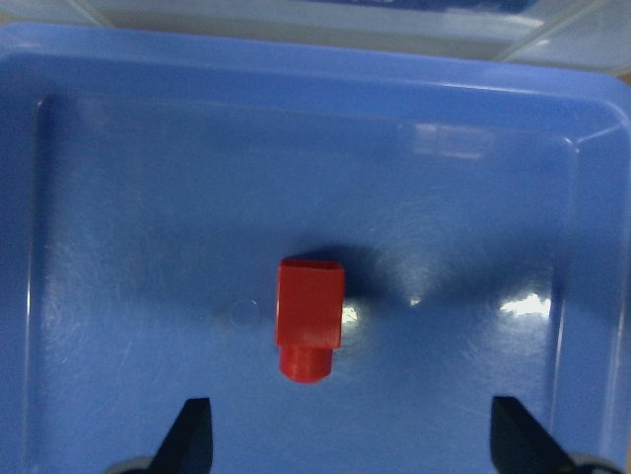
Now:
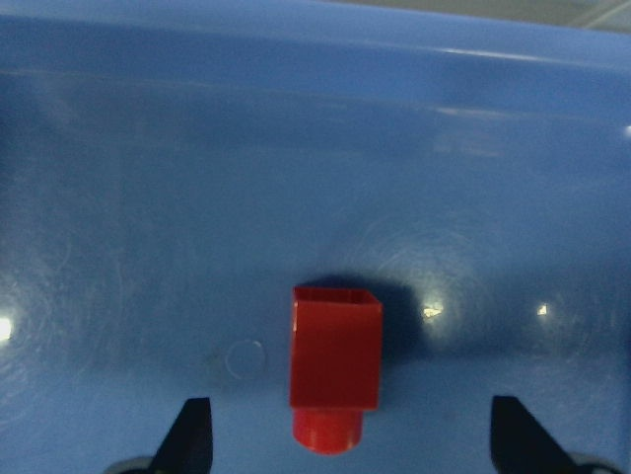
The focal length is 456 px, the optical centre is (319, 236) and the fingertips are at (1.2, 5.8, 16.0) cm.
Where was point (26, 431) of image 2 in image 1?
[78, 364]
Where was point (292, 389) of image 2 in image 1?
[278, 334]
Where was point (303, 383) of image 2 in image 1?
[285, 326]
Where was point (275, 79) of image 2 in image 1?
[274, 100]
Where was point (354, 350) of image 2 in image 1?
[324, 303]
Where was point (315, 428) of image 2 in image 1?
[295, 362]
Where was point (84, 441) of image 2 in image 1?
[122, 374]
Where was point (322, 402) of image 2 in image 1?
[300, 343]
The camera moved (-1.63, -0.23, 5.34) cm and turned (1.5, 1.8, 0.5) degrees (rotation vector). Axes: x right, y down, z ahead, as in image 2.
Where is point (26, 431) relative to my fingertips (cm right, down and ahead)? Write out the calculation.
In image 1: (78, 364)
Lens distortion: small
Corrected for the turn = (78, 364) rotated by (-1.5, -1.8, -0.5) degrees = (59, 382)
Parallax in y = 382 - 431 = -49 px
Pixels from centre = 382 - 236 = 146 px
Depth = (focal length * move down - pixels from centre * move ahead) / parallax = (456 * (-0.23) - 146 * 5.34) / (-49) = (-104.88 - 779.64) / (-49) = -884.52 / (-49) = 18.1 cm
Right of the camera = (x - centre x) * depth / focal length = (26 - 319) * 18.1 / 456 = -11.6 cm
Down from the camera = (y - centre y) * depth / focal length = (431 - 236) * 18.1 / 456 = 7.7 cm
From the fingertips = (right, down, depth) - fingertips = (-11.6, 7.7, 18.1) - (1.2, 5.8, 16.0) = (-12.8, 1.9, 2.1) cm
Would closing now pinch that exact spot? no
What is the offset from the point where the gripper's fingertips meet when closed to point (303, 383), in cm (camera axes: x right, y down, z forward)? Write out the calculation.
In image 1: (285, 326)
Lens distortion: small
Corrected for the turn = (285, 326) rotated by (-1.5, -1.8, -0.5) degrees = (271, 339)
Parallax in y = 339 - 383 = -44 px
Pixels from centre = 339 - 236 = 103 px
Depth = (focal length * move down - pixels from centre * move ahead) / parallax = (456 * (-0.23) - 103 * 5.34) / (-44) = (-104.88 - 550.02) / (-44) = -654.9 / (-44) = 14.9 cm
Right of the camera = (x - centre x) * depth / focal length = (303 - 319) * 14.9 / 456 = -0.5 cm
Down from the camera = (y - centre y) * depth / focal length = (383 - 236) * 14.9 / 456 = 4.8 cm
From the fingertips = (right, down, depth) - fingertips = (-0.5, 4.8, 14.9) - (1.2, 5.8, 16.0) = (-1.7, -1.0, -1.1) cm
Would closing now pinch that exact spot? maybe
